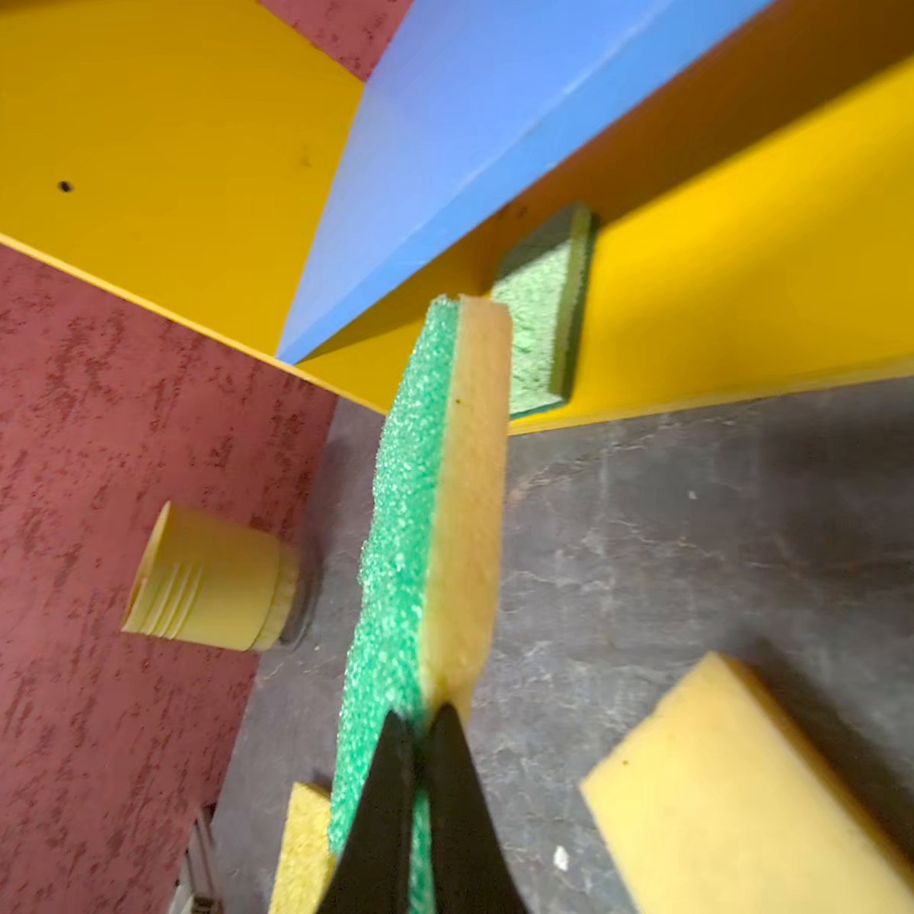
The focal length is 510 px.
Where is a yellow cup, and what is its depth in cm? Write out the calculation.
Pixel: (215, 585)
Endpoints: (140, 565), (289, 611)
Size in the image = √((289 − 140)² + (611 − 565)²) = 156 px
Physical size ≈ 13.7 cm
Distance = focal length × physical size / size in the image = 510 × 13.7 / 156 = 44.8 cm
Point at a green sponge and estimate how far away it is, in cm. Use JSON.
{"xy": [540, 283], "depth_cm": 29.1}
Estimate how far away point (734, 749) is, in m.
0.15
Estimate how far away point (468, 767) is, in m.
0.08
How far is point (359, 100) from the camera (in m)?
0.36
